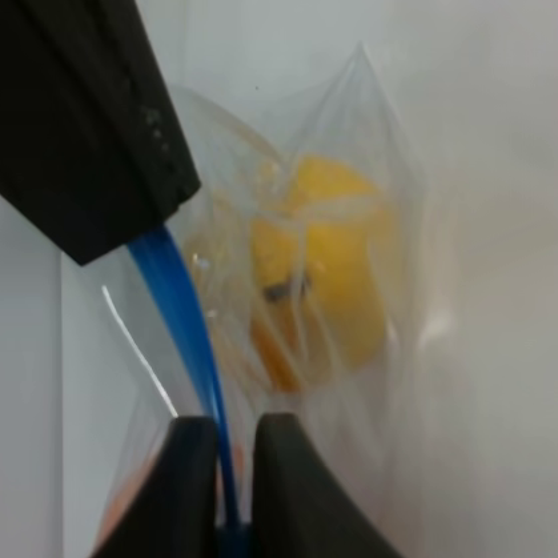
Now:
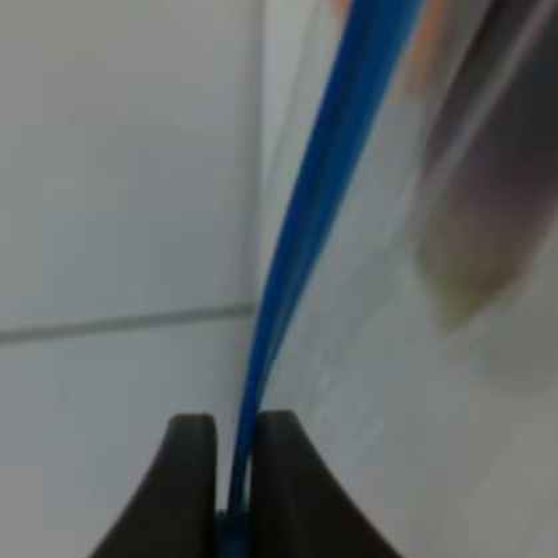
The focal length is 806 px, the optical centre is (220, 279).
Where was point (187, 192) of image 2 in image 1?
out of view
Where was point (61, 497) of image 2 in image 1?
out of view
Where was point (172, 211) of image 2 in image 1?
out of view
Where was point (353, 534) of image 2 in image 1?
on the gripper
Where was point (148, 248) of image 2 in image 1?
out of view
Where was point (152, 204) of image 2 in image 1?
out of view
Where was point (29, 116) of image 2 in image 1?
out of view
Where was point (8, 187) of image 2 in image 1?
out of view
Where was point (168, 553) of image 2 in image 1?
on the gripper
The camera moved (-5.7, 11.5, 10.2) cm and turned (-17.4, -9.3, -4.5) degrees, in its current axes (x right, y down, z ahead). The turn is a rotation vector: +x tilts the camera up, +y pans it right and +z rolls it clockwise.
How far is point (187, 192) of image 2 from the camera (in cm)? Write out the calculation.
Match in image 1: out of view, so can't triangulate
Depth ~ 37.6 cm
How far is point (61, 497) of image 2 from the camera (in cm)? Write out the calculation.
Match in image 1: out of view, so can't triangulate
Depth ~ 36.8 cm
